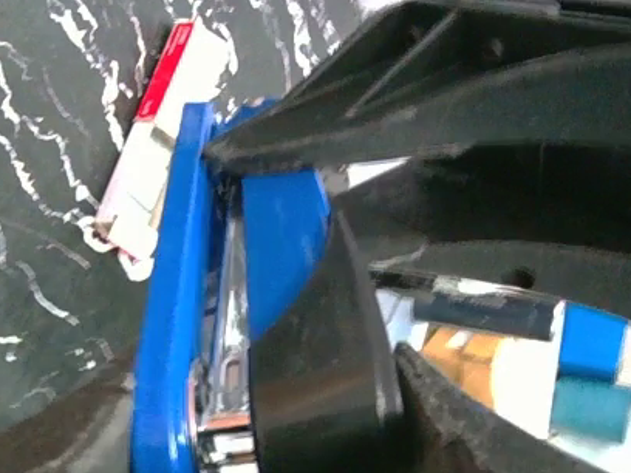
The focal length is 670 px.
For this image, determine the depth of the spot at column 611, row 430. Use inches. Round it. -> 103
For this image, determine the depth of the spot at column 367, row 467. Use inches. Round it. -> 4
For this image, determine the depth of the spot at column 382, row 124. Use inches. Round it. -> 7
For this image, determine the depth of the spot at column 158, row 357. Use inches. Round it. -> 4
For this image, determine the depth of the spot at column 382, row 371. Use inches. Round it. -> 4
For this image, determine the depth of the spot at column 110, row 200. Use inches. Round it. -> 14
